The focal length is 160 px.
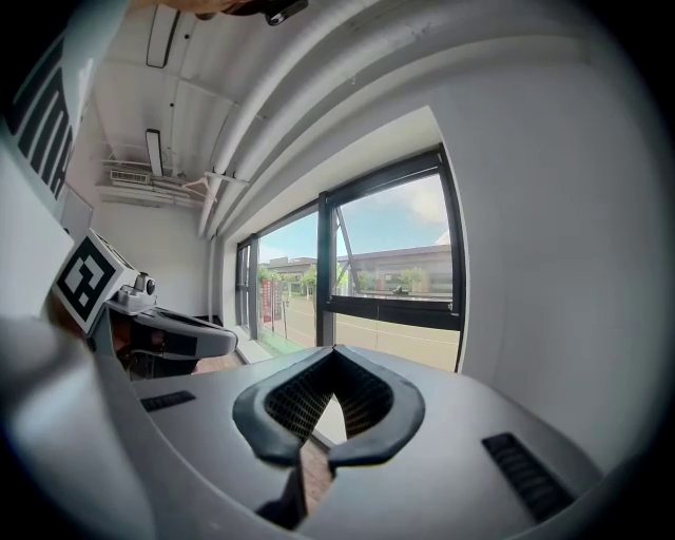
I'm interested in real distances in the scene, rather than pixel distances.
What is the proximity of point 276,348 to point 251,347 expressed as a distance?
16.22 inches

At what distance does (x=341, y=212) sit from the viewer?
1.269 meters

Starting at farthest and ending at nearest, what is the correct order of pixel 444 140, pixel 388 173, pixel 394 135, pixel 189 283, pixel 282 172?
1. pixel 189 283
2. pixel 282 172
3. pixel 388 173
4. pixel 394 135
5. pixel 444 140

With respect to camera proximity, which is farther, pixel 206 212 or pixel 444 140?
pixel 206 212

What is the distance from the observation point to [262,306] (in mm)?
2277

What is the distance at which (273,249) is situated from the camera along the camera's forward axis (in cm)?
201.1

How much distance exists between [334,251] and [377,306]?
54.4 centimetres

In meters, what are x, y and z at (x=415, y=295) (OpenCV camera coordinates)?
(0.468, 0.164, 0.882)

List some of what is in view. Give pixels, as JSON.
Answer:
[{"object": "window", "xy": [390, 307]}]

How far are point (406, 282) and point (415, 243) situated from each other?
24.0 centimetres

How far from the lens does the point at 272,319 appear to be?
204.1 cm

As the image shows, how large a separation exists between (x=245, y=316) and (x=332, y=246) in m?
2.526

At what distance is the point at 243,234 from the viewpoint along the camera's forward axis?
2.362 metres

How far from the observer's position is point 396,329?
0.913 meters

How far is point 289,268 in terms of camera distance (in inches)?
68.57

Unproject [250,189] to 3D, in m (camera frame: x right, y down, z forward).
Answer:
(-0.912, -0.843, 1.482)

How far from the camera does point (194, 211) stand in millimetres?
2886

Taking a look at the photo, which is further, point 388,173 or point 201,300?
point 201,300
